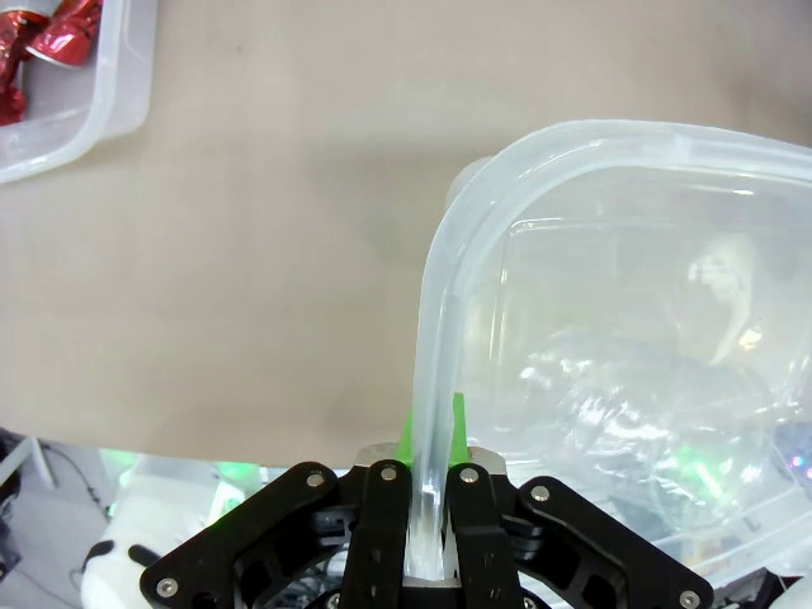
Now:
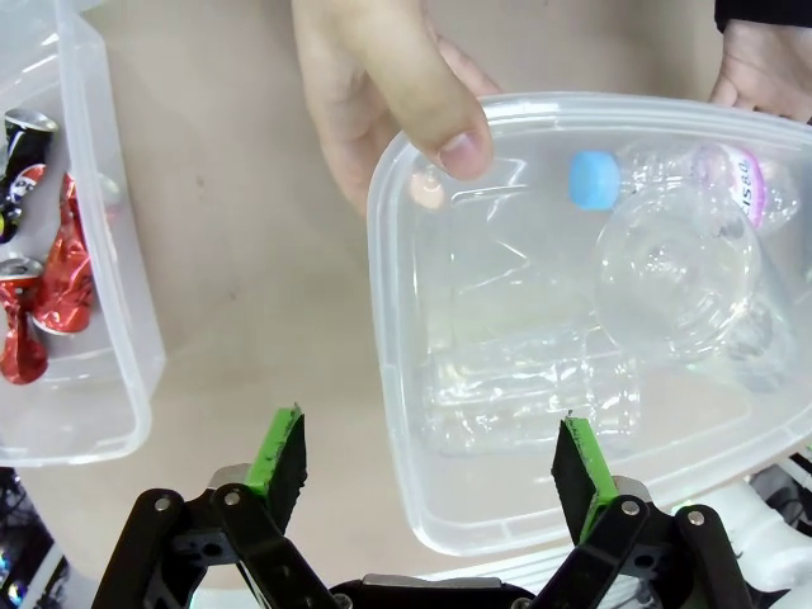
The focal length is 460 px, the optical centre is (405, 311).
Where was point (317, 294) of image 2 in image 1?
[332, 55]
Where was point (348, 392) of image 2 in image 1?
[344, 175]
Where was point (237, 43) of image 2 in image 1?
out of view
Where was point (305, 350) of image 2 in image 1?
[304, 116]
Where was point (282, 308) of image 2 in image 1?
[289, 66]
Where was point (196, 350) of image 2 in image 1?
[183, 107]
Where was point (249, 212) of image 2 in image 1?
out of view
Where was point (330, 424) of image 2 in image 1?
[316, 215]
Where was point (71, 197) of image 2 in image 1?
out of view
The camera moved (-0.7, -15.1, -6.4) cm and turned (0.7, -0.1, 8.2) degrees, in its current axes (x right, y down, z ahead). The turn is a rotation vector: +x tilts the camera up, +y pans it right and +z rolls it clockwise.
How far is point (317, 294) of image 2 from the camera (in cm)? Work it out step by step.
In image 1: (332, 55)
Lens distortion: too large to triangulate
Depth ≈ 34.8 cm
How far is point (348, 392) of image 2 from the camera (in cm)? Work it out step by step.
In image 1: (344, 175)
Lens distortion: small
Without the rotation = (344, 175) rotated by (-0.7, 0.1, -8.2) degrees = (327, 191)
Parallax in y = 191 - 392 = -201 px
Pixels from centre = 191 - 311 = -120 px
Depth = (focal length * move down - pixels from centre * move ahead) / parallax = (460 * (-15.1) - (-120) * (-6.4)) / (-201) = (-6946 - 768) / (-201) = -7714 / (-201) = 38.4 cm
